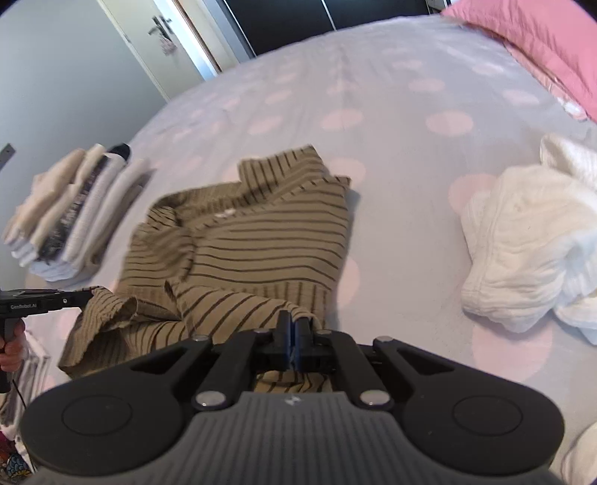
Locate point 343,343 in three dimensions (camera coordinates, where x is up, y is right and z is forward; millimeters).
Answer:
(-29, 17, 93)

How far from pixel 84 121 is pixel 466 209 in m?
2.21

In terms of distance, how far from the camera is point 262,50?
173.7 cm

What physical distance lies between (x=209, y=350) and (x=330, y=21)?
2.18 meters

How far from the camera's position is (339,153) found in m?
0.36

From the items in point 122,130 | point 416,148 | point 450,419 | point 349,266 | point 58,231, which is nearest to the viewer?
point 450,419

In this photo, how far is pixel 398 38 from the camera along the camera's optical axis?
0.61 meters

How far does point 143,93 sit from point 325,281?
8.172 ft

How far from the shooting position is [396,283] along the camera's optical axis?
22.4 centimetres

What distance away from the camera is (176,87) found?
185.8 centimetres

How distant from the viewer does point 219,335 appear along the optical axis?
0.19m

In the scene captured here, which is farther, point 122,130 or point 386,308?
point 122,130

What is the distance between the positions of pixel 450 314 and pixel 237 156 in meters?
0.42

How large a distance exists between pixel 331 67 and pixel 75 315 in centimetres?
79.2

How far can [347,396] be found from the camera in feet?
0.20

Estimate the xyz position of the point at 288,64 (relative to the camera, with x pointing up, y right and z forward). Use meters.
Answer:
(0.622, -0.021, 0.758)

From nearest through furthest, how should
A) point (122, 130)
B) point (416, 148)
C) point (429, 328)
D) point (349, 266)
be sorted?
point (429, 328), point (349, 266), point (416, 148), point (122, 130)

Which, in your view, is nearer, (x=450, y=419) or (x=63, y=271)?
(x=450, y=419)

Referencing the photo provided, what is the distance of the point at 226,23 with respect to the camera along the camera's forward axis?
152.4cm

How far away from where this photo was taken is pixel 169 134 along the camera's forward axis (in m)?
0.77

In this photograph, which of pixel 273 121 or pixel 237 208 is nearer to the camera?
pixel 237 208

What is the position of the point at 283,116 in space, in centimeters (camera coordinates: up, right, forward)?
(27.2, -2.1, 49.8)

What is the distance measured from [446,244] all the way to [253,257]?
0.18 meters
